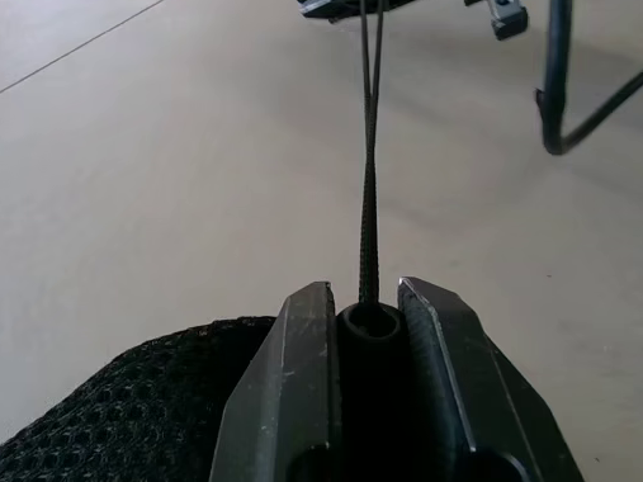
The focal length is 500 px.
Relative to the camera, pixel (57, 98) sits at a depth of 0.236m.
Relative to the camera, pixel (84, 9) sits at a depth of 0.294m.
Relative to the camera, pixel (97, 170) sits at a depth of 0.206m.
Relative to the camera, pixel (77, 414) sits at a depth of 0.096m.
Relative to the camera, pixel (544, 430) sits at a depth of 0.061m.
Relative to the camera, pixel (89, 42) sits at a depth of 0.275m.
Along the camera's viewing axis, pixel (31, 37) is 0.277m out.
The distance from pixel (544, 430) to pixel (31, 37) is 0.319m.
